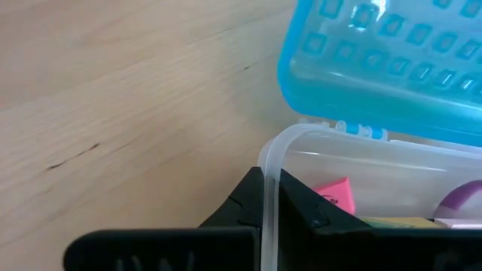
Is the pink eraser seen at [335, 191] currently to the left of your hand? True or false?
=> false
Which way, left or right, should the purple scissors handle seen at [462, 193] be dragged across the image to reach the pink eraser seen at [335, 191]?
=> left
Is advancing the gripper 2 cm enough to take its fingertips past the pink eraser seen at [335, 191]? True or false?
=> true
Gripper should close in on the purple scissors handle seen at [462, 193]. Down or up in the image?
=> down
